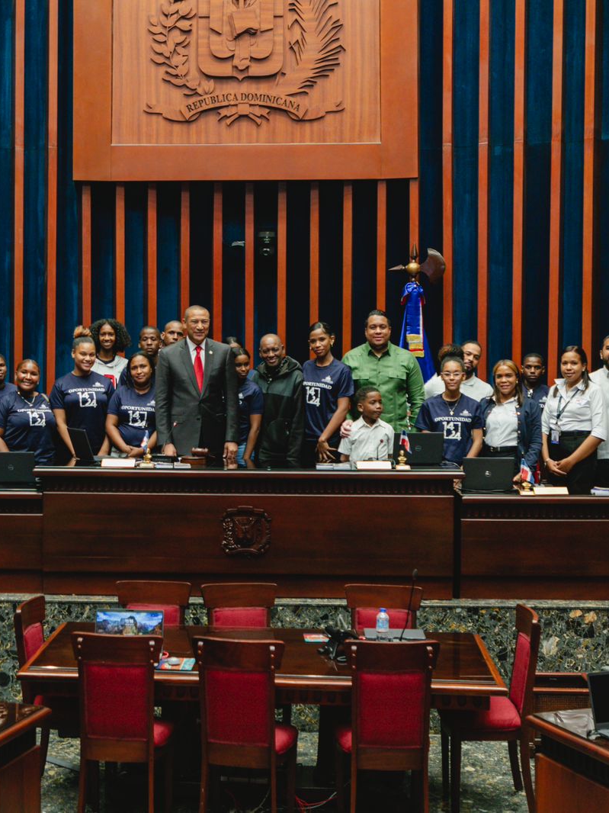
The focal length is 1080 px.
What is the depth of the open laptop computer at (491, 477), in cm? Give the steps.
Edge pixels: (463, 472), (515, 472)
Real size: about 28.0 cm
Apparent size = 515 - 463 = 52 px
Depth = focal length * real size / apparent size = 1080 * 28.0 / 52 = 581.5 cm
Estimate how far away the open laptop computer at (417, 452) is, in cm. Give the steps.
Edge pixels: (396, 449), (443, 449)
Real size: about 25.6 cm
Apparent size = 443 - 396 = 47 px
Depth = focal length * real size / apparent size = 1080 * 25.6 / 47 = 588.3 cm
